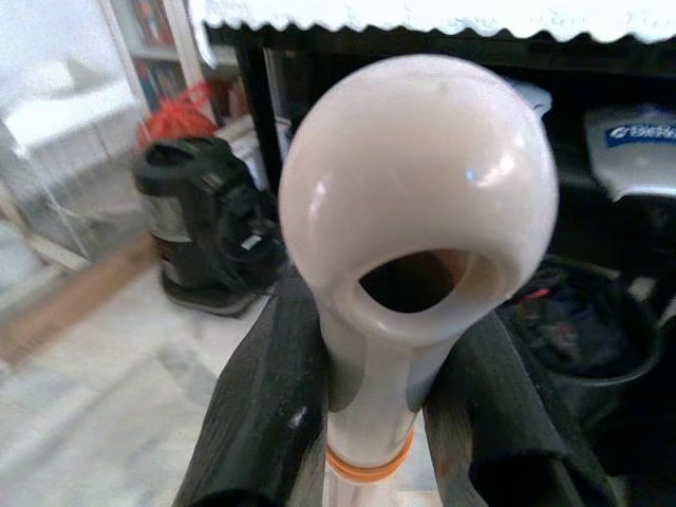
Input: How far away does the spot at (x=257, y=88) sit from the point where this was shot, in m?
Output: 1.034 metres
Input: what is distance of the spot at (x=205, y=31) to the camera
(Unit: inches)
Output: 36.0 inches
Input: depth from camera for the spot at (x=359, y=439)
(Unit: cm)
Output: 9.1 centimetres
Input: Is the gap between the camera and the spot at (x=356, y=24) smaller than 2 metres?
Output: yes
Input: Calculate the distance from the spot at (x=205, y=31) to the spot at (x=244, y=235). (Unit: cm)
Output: 44.2 centimetres
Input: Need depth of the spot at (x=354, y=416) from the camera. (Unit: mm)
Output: 81 millimetres
